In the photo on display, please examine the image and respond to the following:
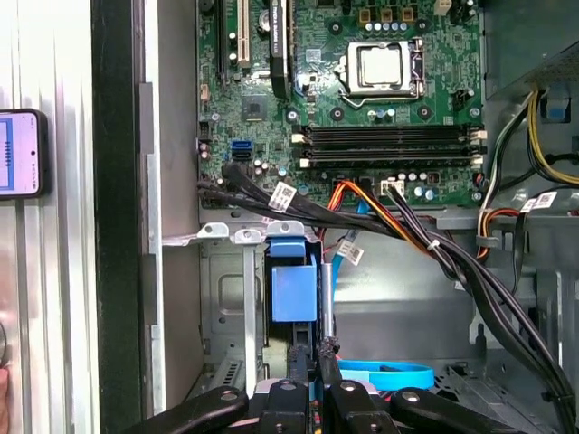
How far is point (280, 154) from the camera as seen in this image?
0.307m

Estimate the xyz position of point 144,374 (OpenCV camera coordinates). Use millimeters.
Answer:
(-63, 67, 155)

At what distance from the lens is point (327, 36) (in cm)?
30.7

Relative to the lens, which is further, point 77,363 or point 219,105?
point 77,363

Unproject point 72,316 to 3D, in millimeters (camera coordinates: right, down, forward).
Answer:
(-202, 88, 329)

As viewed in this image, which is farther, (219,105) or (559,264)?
(219,105)

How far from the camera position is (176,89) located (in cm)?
25.7

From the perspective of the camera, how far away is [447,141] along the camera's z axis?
29.9 cm

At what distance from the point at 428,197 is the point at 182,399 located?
243mm

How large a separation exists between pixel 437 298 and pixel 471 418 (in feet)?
0.792

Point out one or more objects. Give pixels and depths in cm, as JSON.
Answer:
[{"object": "phone", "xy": [19, 154], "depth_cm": 31.4}, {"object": "motherboard", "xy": [362, 100], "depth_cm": 30.6}]

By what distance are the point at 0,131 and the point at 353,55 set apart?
1.041 ft

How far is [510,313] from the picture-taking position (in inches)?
9.59

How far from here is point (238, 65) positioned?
0.306 metres

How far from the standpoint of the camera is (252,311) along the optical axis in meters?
0.171

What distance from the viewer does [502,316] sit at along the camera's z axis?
20.8 cm

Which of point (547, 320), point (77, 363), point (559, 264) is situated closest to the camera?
point (559, 264)

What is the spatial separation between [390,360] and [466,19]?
30.7 cm
